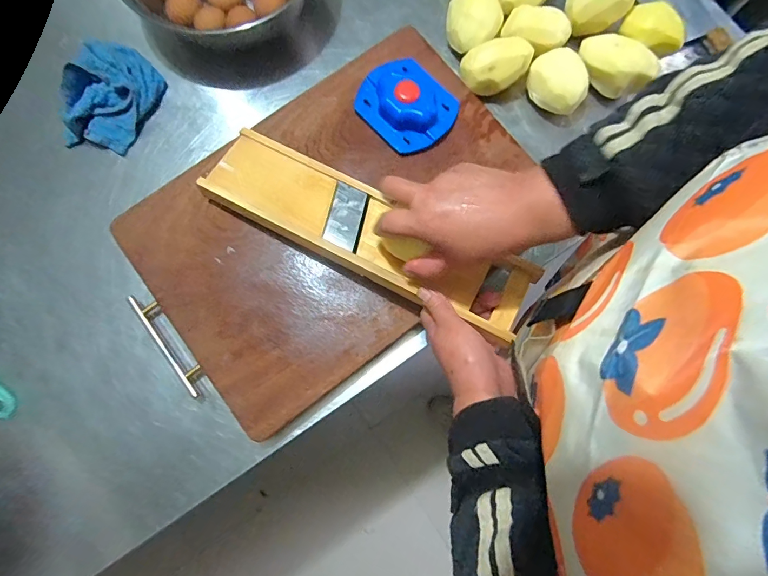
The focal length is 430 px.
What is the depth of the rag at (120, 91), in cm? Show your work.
Edges: (115, 42), (116, 153)
Real span ≈ 14.6 cm
Span in pixels = sqrt((116 - 115)^2 + (153 - 42)^2) = 111 px
Depth = focal length * real span / span in pixels = 430 * 14.6 / 111 = 56.6 cm
